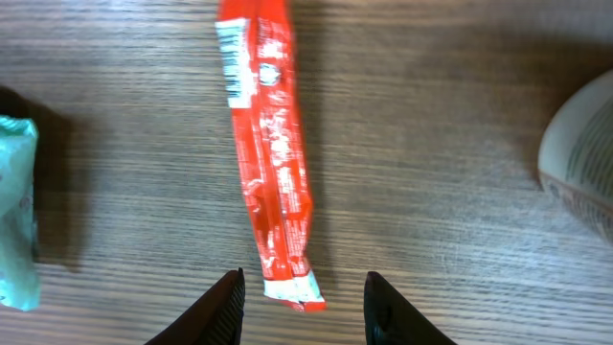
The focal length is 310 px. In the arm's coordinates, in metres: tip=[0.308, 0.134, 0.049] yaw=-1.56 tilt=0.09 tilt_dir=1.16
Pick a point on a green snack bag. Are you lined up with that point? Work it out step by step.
Green snack bag: at (20, 286)
Going straight down, the gripper lands at: (312, 210)
Gap right in the picture ≈ -0.151 m
Gap up in the picture ≈ -0.047 m
Picture right, in the arm's axes = (cos(yaw), sin(yaw)) = (cos(-1.56), sin(-1.56)) = (0.011, -1.000)
Picture up, in the arm's axes = (-sin(yaw), cos(yaw)) = (1.000, 0.011)
Move = gap right · picture right + gap up · picture up = -0.151 · (0.011, -1.000) + (-0.047) · (1.000, 0.011) = (-0.049, 0.150) m
Target = tip + move = (0.308, 0.134) + (-0.049, 0.150) = (0.259, 0.284) m
Length of the move = √((-0.049)² + 0.150²) = 0.158 m
Lined up (within 0.02 m)? 0.158 ≥ 0.02, so no
